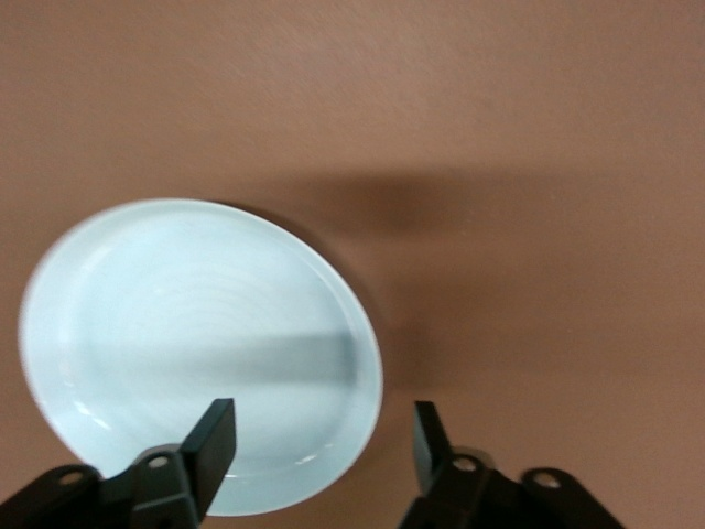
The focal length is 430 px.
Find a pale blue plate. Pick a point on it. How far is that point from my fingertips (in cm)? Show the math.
Where the fingertips would meet: at (327, 421), depth ≈ 16.4 cm
Pale blue plate: at (188, 342), depth ≈ 23.3 cm
Forward = object depth - fingertip depth = 23.3 - 16.4 = 6.9 cm
Right of the fingertips ≈ -8.0 cm
Down from the fingertips ≈ -1.8 cm
Total distance = √(forward² + right² + down²) = √(6.9² + (-8.0)² + (-1.8)²) = 10.7 cm
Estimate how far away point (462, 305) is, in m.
0.22
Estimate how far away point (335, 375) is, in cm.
23.1
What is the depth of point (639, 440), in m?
0.24
